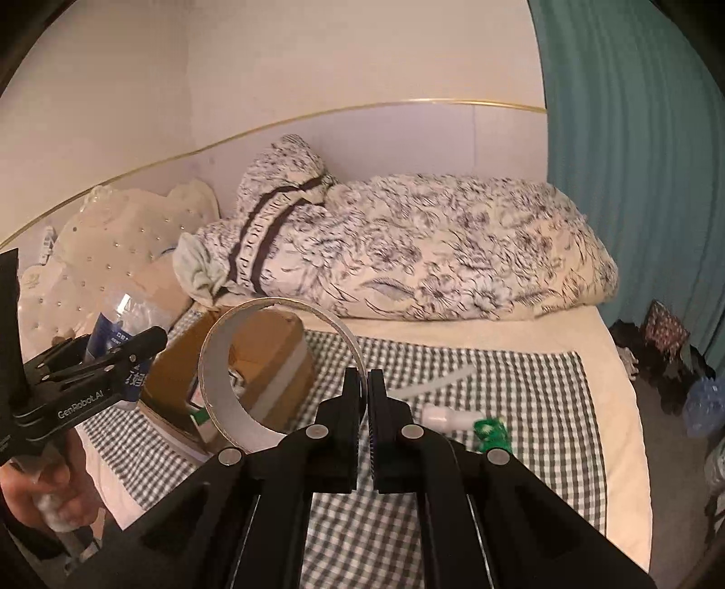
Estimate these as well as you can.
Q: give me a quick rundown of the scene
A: It's a bedroom, seen over a black two-jaw gripper that is holding up a pale ring. On the bed are a checked cloth, an open box and a few small items, with rolled-up floral bedding behind them. A hand on the left holds another black gripper with a clear and blue package at its jaws, and a teal curtain hangs on the right.
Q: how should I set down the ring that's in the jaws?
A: Lower it flat onto clear cloth, then open slowly.
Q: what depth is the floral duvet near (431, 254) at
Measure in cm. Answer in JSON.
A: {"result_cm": 64.3}
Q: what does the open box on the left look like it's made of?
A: It looks like brown cardboard.
